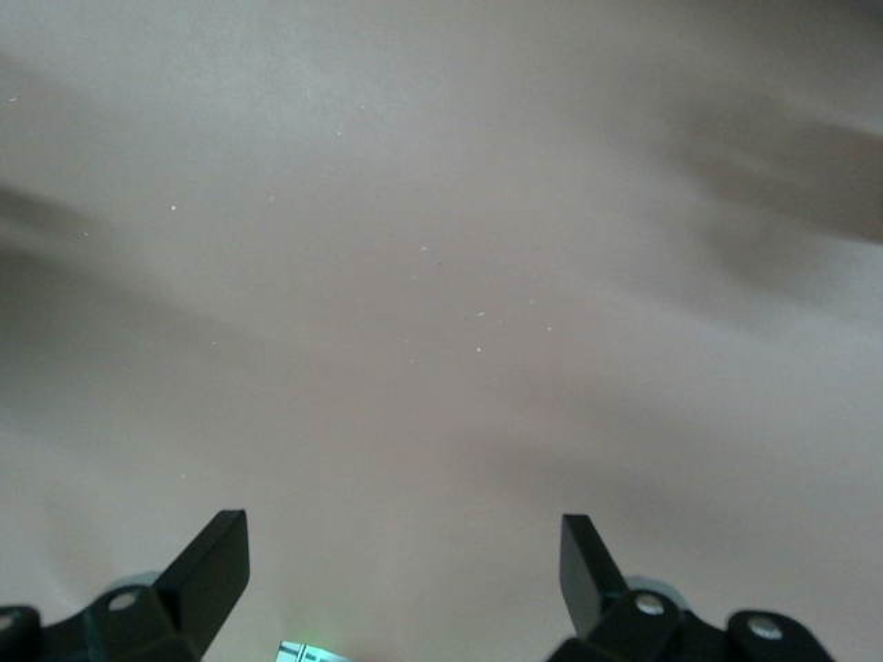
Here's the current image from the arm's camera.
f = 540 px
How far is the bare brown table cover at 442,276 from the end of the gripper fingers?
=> 0.41 m
